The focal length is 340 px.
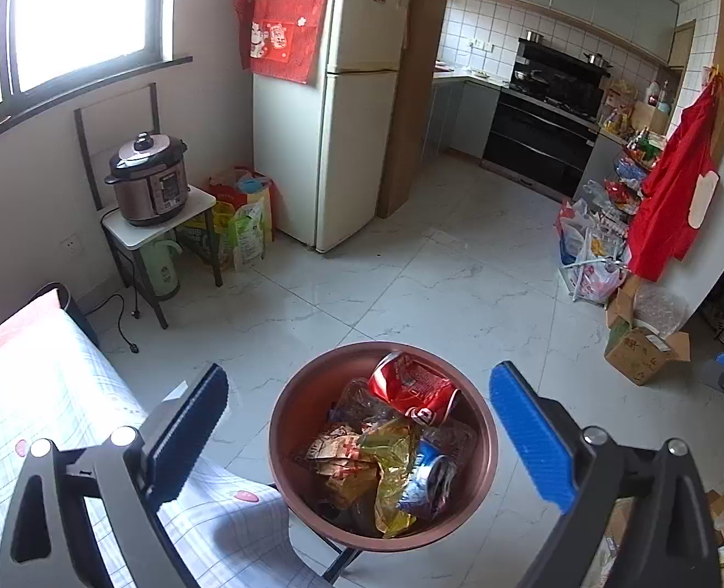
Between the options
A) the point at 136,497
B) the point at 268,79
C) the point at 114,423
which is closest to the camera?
the point at 136,497

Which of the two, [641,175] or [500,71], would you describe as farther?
[500,71]

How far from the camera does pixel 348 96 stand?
114.0 centimetres

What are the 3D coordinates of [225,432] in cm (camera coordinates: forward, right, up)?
(96.2, -43.8, -45.3)

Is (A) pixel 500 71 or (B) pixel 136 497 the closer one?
(B) pixel 136 497

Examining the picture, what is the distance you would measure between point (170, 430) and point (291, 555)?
0.29 m

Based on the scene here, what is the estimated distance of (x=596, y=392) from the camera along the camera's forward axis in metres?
1.21

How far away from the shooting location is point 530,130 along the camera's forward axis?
7.686 ft

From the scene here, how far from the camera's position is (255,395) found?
3.546 feet

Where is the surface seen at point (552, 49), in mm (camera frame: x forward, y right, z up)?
(2053, 1726, 2151)

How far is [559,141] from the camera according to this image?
224.8 cm

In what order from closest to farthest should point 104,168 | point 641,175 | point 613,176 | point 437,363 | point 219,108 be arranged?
point 437,363 < point 104,168 < point 219,108 < point 641,175 < point 613,176

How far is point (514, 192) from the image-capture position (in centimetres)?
252.5

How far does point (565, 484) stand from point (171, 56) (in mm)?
1576

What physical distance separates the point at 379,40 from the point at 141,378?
1.61 meters

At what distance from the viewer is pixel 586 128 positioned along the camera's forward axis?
204.6 cm

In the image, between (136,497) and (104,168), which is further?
(104,168)

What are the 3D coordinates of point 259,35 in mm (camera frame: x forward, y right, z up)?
(1043, -427, 1061)

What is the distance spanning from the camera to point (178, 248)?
125.5 cm

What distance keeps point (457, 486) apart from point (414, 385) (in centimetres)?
14.0

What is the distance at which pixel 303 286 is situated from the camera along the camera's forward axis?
1.47 meters

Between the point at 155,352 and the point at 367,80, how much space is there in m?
1.37

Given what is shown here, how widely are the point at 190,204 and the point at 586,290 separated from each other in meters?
1.99
